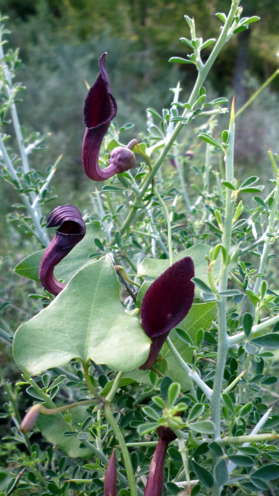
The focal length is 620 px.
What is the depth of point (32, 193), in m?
0.290
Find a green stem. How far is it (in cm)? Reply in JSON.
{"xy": [168, 223], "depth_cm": 21.4}
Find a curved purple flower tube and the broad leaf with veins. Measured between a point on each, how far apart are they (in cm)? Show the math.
Curved purple flower tube: at (99, 128), depth ≈ 21.8 cm
Broad leaf with veins: at (83, 326), depth ≈ 18.8 cm
Offset across the image ≈ 6.6 cm
Depth offset = 21.8 - 18.8 = 3.0 cm
Total distance = √(offset across the image² + depth offset²) = √(6.6² + 3.0²) = 7.2 cm
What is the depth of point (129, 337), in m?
0.180
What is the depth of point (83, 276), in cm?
19.3
